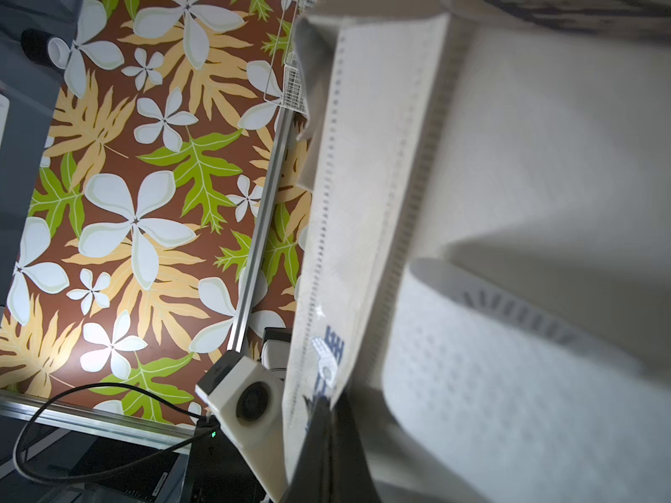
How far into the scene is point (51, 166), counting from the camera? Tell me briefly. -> Approximately 24.9 inches.
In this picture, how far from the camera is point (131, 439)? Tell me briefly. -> Roughly 24.0 inches from the viewpoint.
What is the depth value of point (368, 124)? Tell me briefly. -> About 2.8 inches.
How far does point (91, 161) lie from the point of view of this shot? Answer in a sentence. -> It's about 25.2 inches away.
